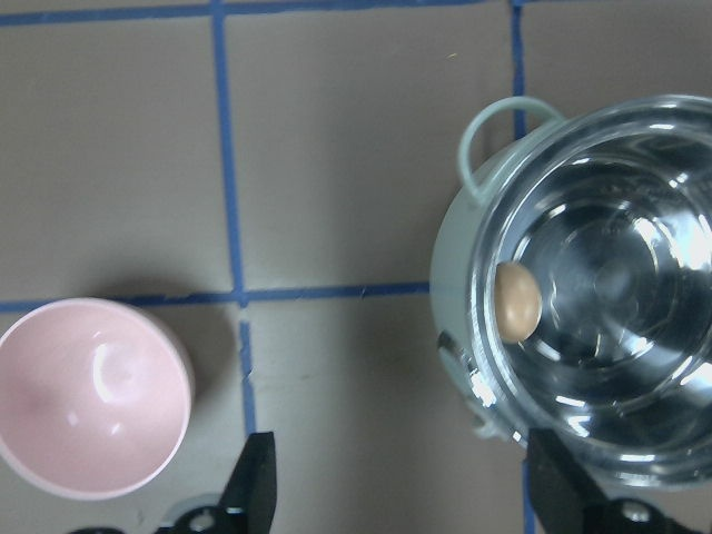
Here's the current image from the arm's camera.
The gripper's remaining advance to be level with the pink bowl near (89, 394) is 270 mm.
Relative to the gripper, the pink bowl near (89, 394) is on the left.
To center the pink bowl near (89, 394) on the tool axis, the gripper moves 242 mm left and 78 mm down.
